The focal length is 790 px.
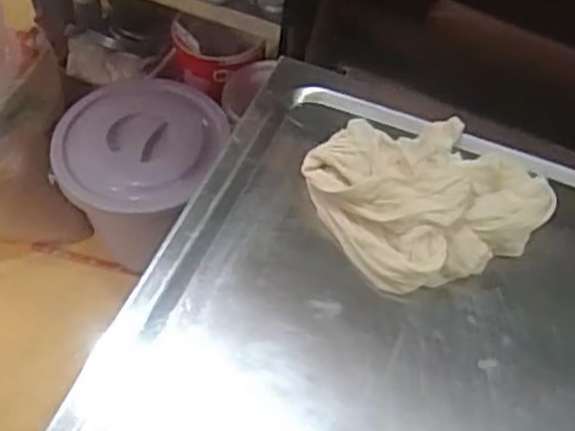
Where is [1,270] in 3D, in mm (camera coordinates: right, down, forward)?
(-639, 122, 1791)

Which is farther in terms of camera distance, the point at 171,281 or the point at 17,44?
the point at 17,44

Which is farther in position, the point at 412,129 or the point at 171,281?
the point at 412,129

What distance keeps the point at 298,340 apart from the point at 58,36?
4.746ft

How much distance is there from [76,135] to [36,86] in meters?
0.163

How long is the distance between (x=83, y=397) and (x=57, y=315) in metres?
1.036

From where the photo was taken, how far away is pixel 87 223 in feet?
5.875

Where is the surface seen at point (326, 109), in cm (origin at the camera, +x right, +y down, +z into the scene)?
(4.6, -12.3, 92.0)

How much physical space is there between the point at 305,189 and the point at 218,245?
0.123m

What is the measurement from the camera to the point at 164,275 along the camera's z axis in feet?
2.520

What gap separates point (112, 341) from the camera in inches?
29.21

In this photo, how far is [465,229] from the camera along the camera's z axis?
2.506 ft

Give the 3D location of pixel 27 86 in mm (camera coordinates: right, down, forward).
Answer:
(-538, -267, 1657)

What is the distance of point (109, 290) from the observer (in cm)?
174.0

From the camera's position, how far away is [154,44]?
1.973 meters

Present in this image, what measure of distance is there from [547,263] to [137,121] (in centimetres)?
103.7

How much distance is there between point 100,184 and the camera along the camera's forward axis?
1539mm

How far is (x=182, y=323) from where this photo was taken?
0.751m

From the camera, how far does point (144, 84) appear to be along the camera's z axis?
5.465 ft

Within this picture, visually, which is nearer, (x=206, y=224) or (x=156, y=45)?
(x=206, y=224)

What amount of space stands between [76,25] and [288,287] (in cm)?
143.4

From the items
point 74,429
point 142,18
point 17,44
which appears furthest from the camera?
point 142,18

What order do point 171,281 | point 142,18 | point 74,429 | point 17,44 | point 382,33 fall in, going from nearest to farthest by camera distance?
point 74,429 → point 171,281 → point 382,33 → point 17,44 → point 142,18
